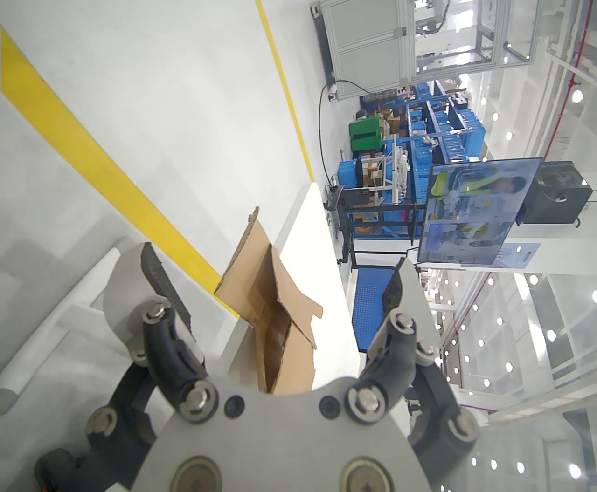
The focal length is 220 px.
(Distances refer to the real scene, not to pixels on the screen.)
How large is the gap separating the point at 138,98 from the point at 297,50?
1.778 meters

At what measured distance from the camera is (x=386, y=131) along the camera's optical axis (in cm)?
466.6

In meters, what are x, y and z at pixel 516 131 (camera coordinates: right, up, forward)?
(5.421, 2.797, 4.770)

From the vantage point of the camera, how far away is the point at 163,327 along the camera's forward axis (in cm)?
7.6

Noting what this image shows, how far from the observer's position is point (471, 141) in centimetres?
361.6

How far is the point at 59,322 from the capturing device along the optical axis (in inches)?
19.82

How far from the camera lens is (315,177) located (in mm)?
2295

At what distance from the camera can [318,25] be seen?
233.9 centimetres

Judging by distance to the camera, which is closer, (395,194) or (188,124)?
(188,124)

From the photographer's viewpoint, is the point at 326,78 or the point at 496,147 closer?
the point at 326,78

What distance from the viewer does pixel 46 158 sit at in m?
0.515

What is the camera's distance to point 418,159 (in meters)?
3.449

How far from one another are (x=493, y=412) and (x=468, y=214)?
17.959 ft

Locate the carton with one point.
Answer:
(273, 317)

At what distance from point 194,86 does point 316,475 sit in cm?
119.9

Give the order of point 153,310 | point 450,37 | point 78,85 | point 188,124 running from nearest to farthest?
1. point 153,310
2. point 78,85
3. point 188,124
4. point 450,37

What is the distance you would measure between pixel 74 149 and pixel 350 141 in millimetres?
4302

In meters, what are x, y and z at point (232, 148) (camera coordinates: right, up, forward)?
(-0.270, 0.520, 1.135)
